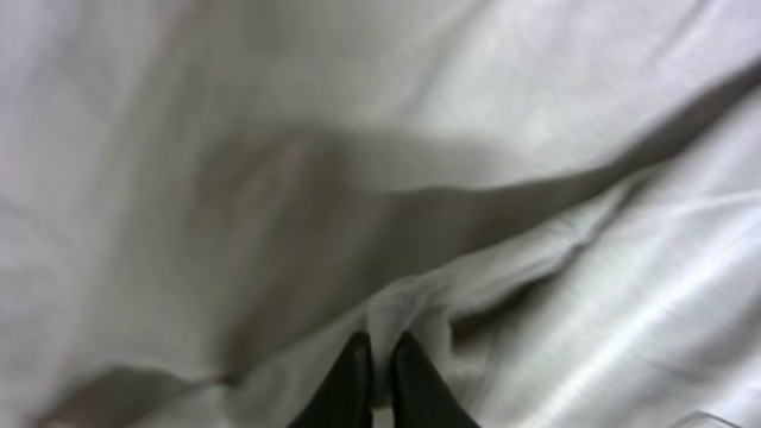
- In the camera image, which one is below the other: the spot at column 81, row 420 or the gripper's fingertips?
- The spot at column 81, row 420
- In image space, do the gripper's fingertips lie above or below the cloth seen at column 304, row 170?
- Below
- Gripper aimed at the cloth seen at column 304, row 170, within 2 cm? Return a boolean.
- False
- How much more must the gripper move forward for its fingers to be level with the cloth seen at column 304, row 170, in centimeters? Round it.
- 5 cm
